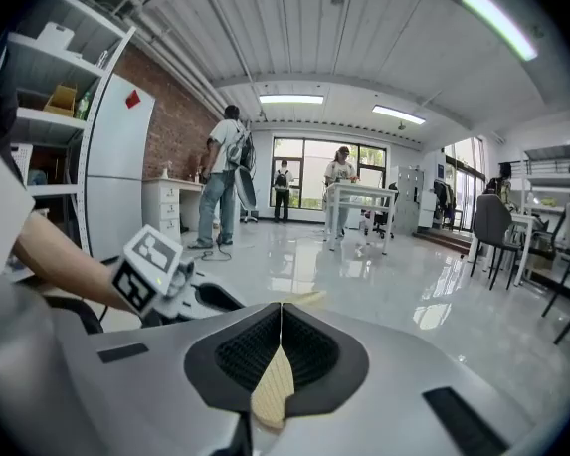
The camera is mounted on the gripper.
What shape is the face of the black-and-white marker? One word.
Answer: Square
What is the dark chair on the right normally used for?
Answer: Sitting on
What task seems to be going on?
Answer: A hand-held gripper is holding a pale, flat wooden-looking object.
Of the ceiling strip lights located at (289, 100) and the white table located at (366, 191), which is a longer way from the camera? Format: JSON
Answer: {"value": "ceiling strip lights"}
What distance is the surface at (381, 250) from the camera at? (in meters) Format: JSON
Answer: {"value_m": 1.87}
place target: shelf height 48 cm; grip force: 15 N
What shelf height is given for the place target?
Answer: The shelf height given for the place target is 48 cm.
